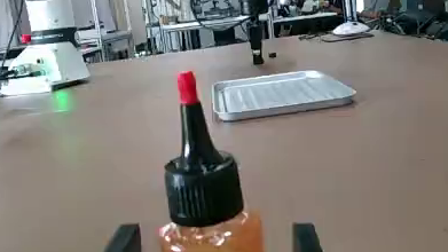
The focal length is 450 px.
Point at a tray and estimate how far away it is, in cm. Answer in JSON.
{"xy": [306, 91], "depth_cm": 70.8}
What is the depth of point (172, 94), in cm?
84.4
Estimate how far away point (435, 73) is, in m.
0.735
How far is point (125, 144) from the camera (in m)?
0.540
